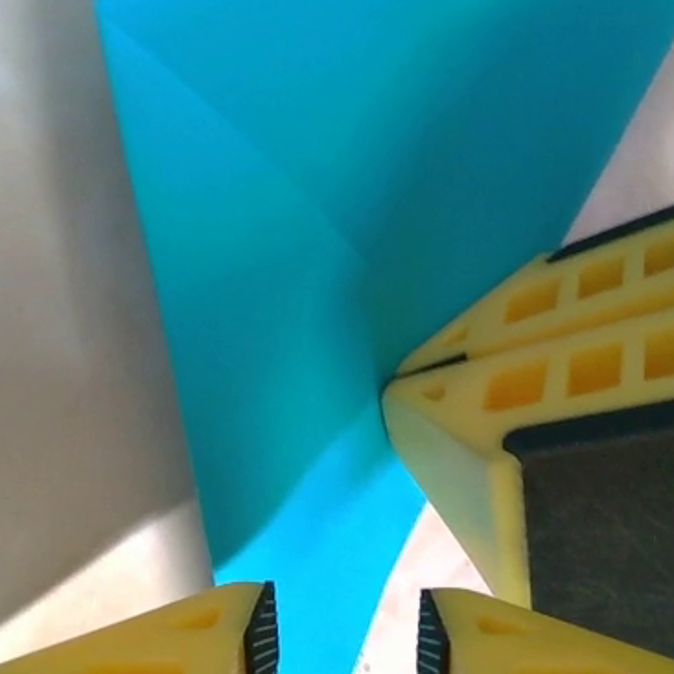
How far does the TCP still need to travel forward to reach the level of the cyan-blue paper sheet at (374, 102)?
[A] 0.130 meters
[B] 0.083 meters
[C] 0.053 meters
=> [C]
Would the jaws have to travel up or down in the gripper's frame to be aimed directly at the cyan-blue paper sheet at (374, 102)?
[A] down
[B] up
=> [B]
